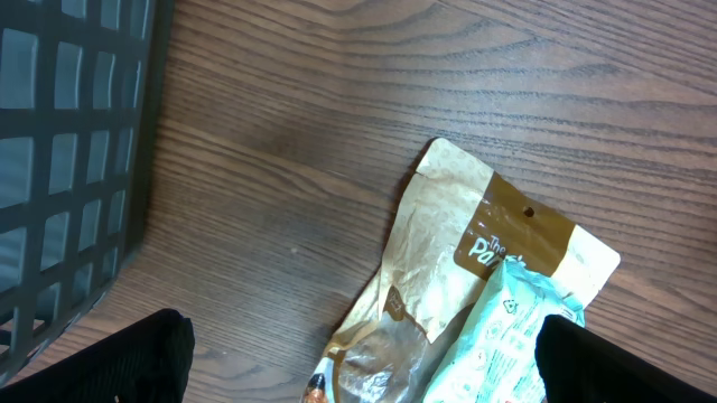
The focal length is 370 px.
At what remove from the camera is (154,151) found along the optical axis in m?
0.251

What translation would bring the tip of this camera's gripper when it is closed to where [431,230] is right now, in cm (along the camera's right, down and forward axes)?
(4.5, -1.7, 12.6)

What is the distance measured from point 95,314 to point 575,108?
380 mm

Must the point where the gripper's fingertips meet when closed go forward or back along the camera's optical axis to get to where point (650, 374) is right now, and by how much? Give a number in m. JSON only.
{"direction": "back", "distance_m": 0.032}

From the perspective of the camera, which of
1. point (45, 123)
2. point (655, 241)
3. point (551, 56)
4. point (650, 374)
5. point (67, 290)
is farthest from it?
point (655, 241)

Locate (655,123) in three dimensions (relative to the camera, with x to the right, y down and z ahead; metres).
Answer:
(0.190, -0.050, 0.230)

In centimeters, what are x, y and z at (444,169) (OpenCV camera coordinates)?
(5.3, -2.1, 22.9)

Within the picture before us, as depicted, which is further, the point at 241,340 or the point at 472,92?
the point at 241,340

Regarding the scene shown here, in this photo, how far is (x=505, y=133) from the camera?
0.236 m

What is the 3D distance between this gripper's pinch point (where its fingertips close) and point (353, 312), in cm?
17.3

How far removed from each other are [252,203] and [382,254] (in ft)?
0.322

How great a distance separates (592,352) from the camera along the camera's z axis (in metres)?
0.073

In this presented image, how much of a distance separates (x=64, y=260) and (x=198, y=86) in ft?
0.425

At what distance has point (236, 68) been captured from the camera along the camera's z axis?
0.773 ft

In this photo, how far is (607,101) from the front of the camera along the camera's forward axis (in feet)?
0.751

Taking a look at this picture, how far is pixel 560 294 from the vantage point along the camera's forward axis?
238 millimetres

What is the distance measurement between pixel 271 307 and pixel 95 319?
0.474 feet

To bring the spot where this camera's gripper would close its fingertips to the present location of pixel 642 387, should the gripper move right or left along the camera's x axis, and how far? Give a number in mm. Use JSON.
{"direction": "right", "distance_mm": 49}

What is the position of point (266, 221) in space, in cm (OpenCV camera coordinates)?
(-6.6, 1.3, 25.7)

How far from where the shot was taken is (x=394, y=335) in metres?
0.234

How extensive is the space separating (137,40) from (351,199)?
15.1 centimetres

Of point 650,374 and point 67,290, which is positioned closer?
point 650,374

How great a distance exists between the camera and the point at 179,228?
262 mm

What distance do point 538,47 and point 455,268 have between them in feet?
0.479

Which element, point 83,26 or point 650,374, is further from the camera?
point 83,26

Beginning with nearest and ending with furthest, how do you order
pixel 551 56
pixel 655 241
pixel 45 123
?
1. pixel 45 123
2. pixel 551 56
3. pixel 655 241

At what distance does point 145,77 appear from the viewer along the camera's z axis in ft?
0.663
